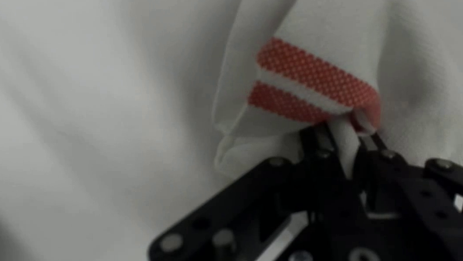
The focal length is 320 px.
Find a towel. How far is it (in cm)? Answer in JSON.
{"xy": [336, 59], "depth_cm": 13.5}
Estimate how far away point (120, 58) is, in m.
0.185
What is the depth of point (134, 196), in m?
0.215
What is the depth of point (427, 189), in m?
0.100
